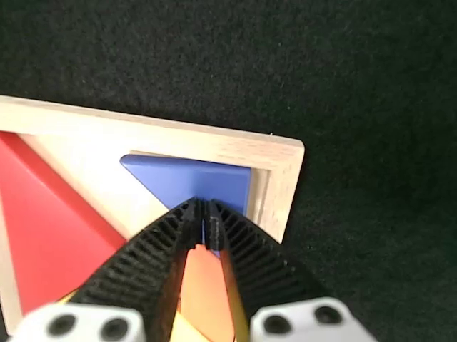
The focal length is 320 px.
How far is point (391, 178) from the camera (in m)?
0.12
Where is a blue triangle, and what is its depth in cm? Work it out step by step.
Location: (175, 179)
Endpoints: (138, 180), (248, 189)
Apparent size = sqrt((248 - 138)**2 + (189 - 180)**2) = 110 px
Physical size ~ 4.2 cm
Distance from the camera = focal length * physical size / apparent size = 320 * 4.2 / 110 = 12.2 cm
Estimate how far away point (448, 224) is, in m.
0.13
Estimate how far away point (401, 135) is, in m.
0.11
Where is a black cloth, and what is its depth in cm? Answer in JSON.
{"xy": [351, 78], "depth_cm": 10.6}
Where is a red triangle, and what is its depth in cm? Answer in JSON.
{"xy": [59, 238], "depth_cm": 13.1}
